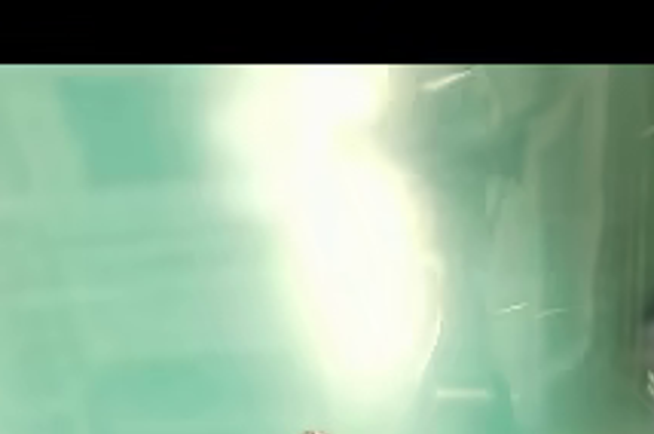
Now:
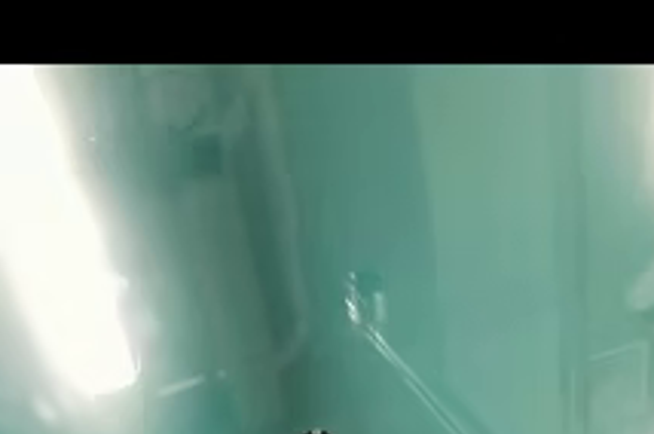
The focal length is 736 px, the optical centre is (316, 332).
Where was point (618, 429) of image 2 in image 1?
out of view
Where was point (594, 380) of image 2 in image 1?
out of view
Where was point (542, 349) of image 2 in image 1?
out of view
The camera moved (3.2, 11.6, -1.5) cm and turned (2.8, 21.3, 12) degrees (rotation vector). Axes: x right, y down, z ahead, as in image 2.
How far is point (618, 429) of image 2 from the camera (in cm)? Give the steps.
In image 1: out of view, so can't triangulate
Depth by eye ~ 47.6 cm
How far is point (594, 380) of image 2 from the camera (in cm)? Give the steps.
In image 1: out of view, so can't triangulate
Depth by eye ~ 45.7 cm
